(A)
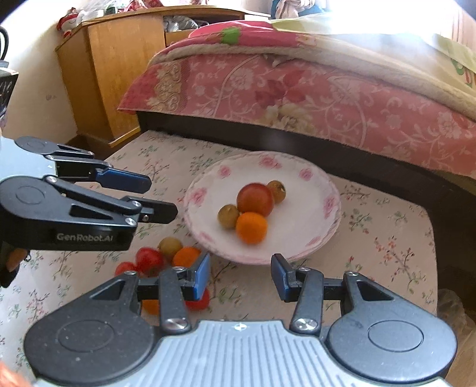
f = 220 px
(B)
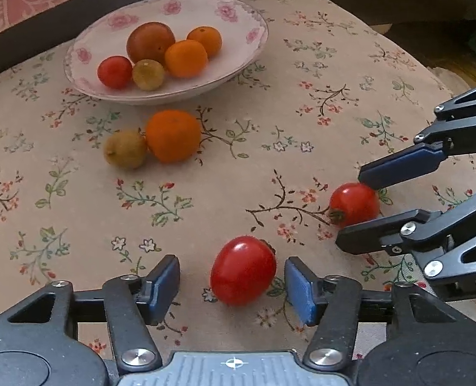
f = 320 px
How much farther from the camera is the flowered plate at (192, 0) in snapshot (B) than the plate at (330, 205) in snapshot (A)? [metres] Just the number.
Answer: 0.051
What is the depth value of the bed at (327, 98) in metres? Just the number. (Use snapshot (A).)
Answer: 0.268
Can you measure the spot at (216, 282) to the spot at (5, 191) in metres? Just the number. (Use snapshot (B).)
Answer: 0.178
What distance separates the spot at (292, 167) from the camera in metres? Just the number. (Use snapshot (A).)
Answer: 0.300
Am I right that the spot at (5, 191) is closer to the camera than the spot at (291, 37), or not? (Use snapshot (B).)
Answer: Yes.
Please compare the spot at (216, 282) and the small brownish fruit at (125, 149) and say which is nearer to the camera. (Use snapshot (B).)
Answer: spot at (216, 282)
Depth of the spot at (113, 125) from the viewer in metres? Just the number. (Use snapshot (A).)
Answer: 0.725
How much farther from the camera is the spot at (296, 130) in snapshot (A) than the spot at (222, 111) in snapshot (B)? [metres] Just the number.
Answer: 0.074
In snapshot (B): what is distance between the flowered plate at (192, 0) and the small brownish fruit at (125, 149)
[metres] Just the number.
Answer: 0.205
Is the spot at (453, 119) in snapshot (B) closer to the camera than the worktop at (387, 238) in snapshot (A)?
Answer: Yes.
